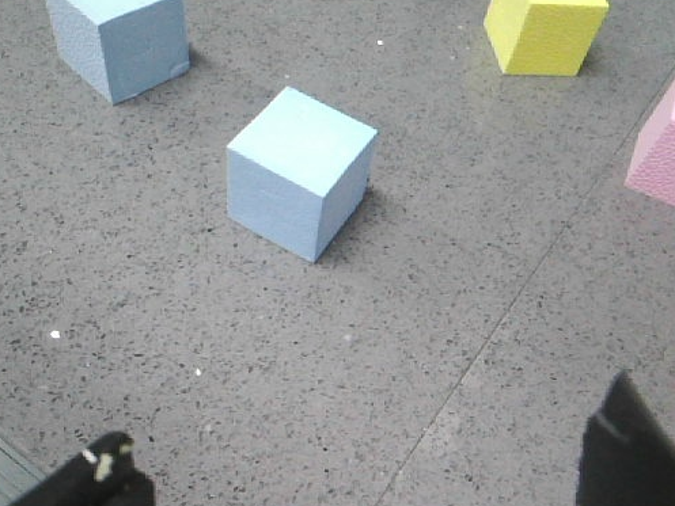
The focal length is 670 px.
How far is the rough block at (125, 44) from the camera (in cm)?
42.6
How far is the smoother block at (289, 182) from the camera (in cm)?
37.4
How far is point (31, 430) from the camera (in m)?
0.309
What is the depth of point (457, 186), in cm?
43.6
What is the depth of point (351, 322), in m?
0.365
